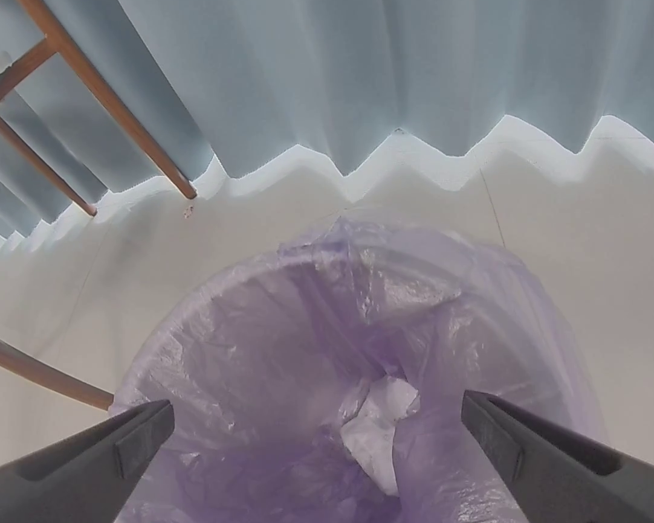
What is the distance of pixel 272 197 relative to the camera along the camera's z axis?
55.7 centimetres

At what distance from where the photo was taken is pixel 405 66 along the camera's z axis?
1.290 feet

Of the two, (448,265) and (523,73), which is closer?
(448,265)

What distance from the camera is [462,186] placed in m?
0.46

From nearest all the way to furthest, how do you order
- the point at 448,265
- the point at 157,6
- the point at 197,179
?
the point at 448,265 → the point at 157,6 → the point at 197,179

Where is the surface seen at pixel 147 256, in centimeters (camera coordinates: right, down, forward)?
(-35.3, -0.9, 56.3)

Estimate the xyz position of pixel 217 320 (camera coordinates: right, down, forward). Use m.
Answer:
(-0.062, 0.033, 0.169)

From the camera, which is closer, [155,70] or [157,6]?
[157,6]

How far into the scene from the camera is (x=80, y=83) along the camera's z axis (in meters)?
0.42

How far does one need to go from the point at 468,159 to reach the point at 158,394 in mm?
534

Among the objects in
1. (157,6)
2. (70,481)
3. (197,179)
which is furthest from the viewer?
(197,179)

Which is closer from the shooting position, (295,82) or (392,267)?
(392,267)

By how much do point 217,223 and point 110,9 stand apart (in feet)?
1.32

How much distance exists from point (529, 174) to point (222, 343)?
508 millimetres

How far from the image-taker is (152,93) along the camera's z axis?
44.7cm

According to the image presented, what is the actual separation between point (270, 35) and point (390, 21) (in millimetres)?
163

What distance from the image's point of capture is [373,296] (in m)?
0.16

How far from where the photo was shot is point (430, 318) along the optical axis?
14.5 cm

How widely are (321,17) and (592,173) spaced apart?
18.88 inches

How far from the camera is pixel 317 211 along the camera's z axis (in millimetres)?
511

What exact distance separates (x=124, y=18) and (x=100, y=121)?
23.4cm

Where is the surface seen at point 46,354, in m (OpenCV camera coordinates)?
(-0.589, 0.201, 0.503)

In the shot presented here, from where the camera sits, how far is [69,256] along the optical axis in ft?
2.12
